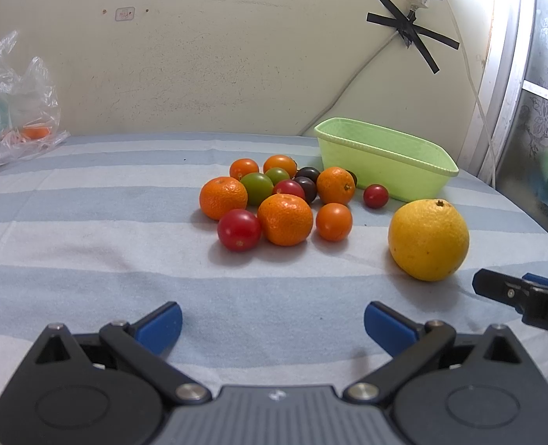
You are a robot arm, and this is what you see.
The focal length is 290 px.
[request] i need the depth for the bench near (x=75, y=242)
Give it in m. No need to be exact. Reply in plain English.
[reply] From where the picture was taken, the bench near (x=75, y=242) is about 0.19 m away.
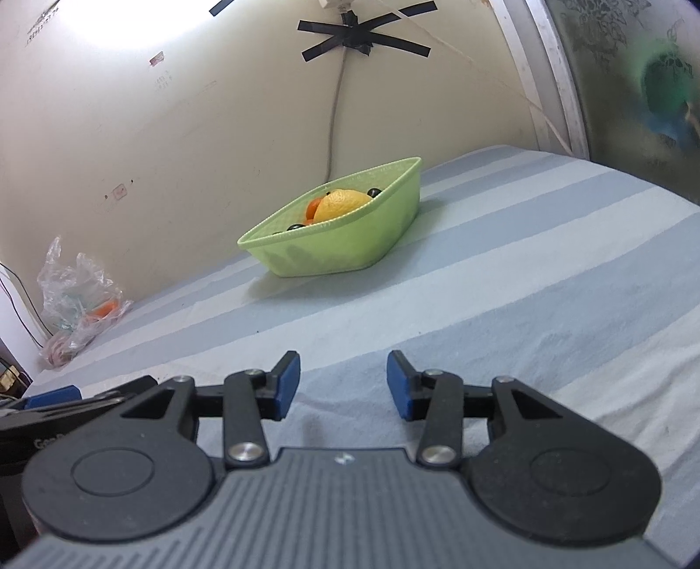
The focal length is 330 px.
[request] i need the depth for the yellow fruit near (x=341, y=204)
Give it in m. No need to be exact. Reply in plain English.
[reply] From where the picture was taken, the yellow fruit near (x=341, y=204) is about 0.27 m away.
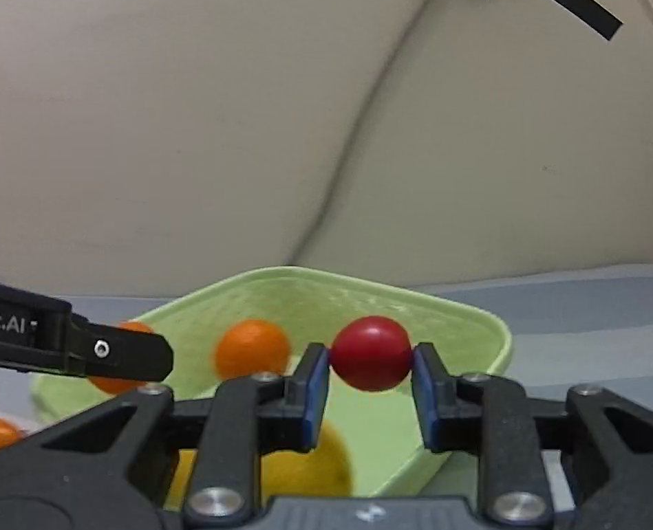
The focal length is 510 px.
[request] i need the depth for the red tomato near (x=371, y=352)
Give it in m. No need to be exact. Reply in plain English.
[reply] From where the picture was taken, the red tomato near (x=371, y=352) is about 0.14 m away.
